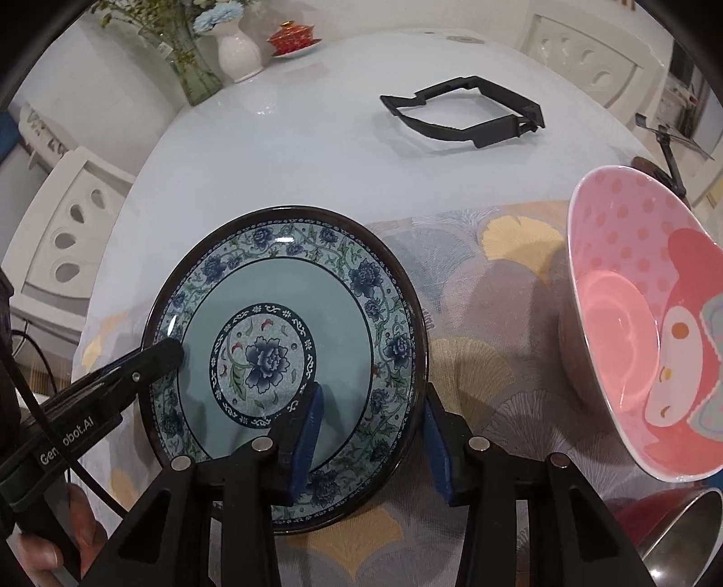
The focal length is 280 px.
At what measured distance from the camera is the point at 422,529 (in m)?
0.101

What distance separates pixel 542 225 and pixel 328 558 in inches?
8.75

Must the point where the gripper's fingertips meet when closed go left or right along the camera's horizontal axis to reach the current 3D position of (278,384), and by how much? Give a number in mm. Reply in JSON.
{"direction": "left", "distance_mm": 43}

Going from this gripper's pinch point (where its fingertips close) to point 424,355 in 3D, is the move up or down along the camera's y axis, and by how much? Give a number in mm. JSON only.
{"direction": "up", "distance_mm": 23}

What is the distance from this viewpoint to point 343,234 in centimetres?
13.5

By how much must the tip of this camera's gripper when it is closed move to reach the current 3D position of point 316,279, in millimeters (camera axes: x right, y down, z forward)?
(-25, -58, 12)

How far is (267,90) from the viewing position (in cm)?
32.3

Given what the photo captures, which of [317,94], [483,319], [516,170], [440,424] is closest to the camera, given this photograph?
[440,424]

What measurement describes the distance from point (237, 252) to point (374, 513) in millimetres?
161

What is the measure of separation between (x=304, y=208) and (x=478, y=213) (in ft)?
0.333

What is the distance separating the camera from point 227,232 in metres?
0.151

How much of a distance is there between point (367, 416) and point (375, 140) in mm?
219

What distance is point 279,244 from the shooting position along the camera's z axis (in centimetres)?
14.9

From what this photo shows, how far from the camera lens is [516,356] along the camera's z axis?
119 mm

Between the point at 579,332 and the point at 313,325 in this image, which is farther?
the point at 313,325

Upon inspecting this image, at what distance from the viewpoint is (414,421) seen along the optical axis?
0.341 feet

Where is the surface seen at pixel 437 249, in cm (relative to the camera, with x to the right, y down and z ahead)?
(4.0, -3.9, 14.5)

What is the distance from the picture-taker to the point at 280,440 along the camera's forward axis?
81 millimetres

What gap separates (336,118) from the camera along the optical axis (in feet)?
0.765

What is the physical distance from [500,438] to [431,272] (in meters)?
0.090

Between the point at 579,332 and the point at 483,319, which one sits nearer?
the point at 579,332

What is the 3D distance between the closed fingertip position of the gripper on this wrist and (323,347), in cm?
3.1

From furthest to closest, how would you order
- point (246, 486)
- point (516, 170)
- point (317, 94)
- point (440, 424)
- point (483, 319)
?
1. point (317, 94)
2. point (516, 170)
3. point (483, 319)
4. point (440, 424)
5. point (246, 486)

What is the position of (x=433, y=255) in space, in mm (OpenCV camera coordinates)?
(37, -35, 144)

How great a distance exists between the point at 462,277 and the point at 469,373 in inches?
1.93

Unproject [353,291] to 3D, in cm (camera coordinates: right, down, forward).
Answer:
(-0.5, -1.4, 13.4)

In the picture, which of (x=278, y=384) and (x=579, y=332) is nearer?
(x=579, y=332)
